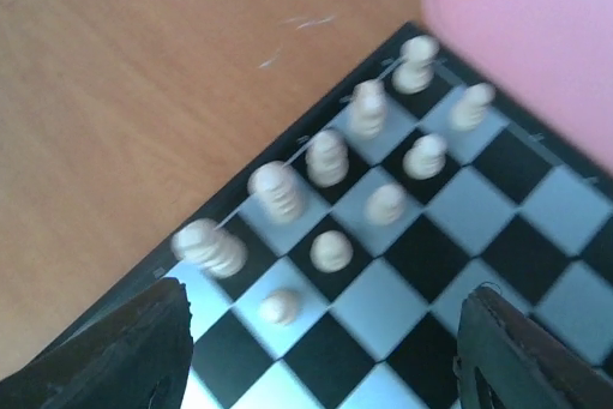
How far must the arm move sideways so the gripper is aligned with the pink tray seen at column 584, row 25?
Options: right 0.148 meters | left 0.148 meters
right 0.148 meters

how far ahead along the gripper direction is the board seen at column 518, row 216
Options: 0.115 meters | 0.068 meters
0.115 meters

Which way must you shift to be aligned with the board seen at column 518, row 216: left or right?
Options: left | right
right

In the gripper's camera frame: up or down to point at the pink tray?
Options: down | up
up

